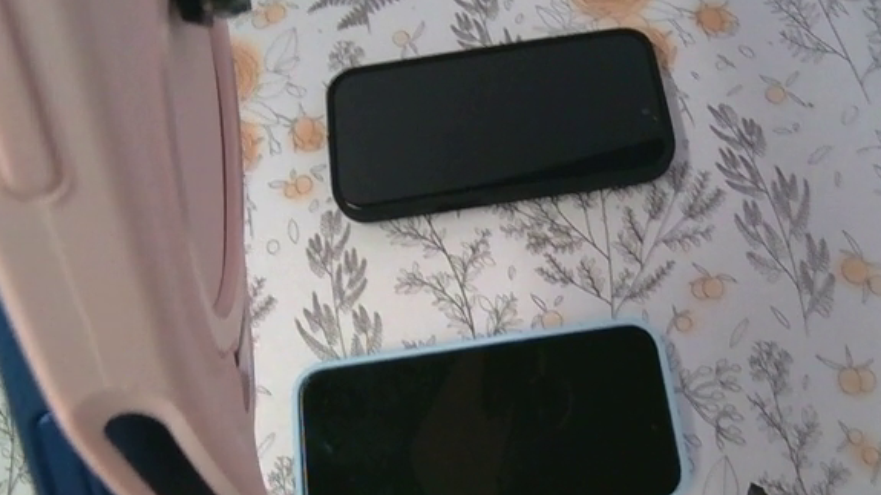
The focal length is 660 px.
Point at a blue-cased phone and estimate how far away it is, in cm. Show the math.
Position in the image: (481, 437)
Edges: (297, 464), (676, 409)
Span in pixels = sqrt((676 - 297)^2 + (464 - 409)^2) = 383 px
True span ≈ 15.1 cm
Depth = focal length * true span / span in pixels = 660 * 15.1 / 383 = 26.0 cm
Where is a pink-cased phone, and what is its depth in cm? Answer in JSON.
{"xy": [75, 88], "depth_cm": 4.8}
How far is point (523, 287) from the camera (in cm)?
28.4
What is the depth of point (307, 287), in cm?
29.0
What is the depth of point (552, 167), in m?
0.286
